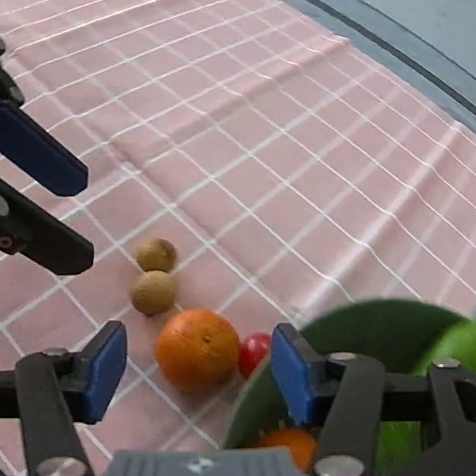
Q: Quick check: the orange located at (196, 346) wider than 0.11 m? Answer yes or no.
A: No.
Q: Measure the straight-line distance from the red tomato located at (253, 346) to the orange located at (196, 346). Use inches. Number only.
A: 1.5
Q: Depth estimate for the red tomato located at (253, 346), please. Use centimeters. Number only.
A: 25.8
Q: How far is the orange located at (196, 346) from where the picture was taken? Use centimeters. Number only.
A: 23.8
